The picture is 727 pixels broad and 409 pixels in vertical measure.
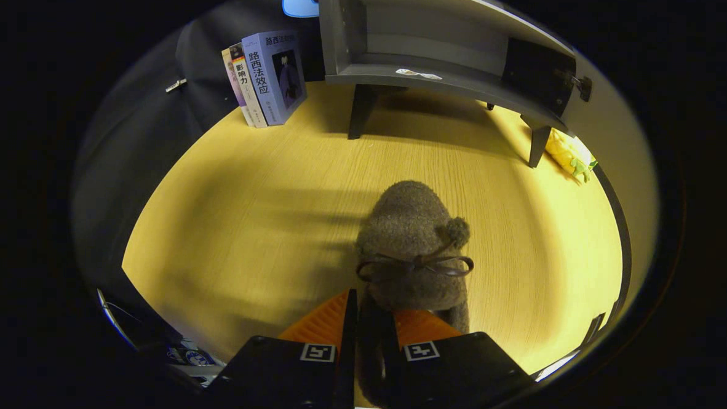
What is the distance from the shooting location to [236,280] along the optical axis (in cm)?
17.8

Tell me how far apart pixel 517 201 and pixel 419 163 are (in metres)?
0.171

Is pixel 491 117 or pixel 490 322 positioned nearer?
pixel 490 322

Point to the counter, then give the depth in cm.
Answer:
[245, 228], 21.5 cm

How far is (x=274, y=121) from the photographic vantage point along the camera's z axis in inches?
13.33

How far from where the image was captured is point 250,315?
0.157 metres

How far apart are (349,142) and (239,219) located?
0.203 metres

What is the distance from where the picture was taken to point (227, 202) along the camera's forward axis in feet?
0.775

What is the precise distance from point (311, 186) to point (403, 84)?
0.595 feet

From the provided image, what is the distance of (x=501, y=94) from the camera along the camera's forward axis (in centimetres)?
18.5

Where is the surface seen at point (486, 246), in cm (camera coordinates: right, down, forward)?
(14.9, 5.7, 20.7)

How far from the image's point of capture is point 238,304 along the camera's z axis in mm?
162

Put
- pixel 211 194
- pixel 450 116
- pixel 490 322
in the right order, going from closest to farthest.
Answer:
pixel 490 322
pixel 211 194
pixel 450 116

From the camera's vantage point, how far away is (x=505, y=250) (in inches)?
8.03

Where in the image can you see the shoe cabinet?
(448, 50)

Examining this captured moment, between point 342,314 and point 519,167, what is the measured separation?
0.388 metres

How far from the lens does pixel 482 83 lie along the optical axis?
211mm

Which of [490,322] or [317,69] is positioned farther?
[317,69]

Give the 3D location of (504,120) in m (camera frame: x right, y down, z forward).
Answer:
(0.367, -0.259, 0.392)
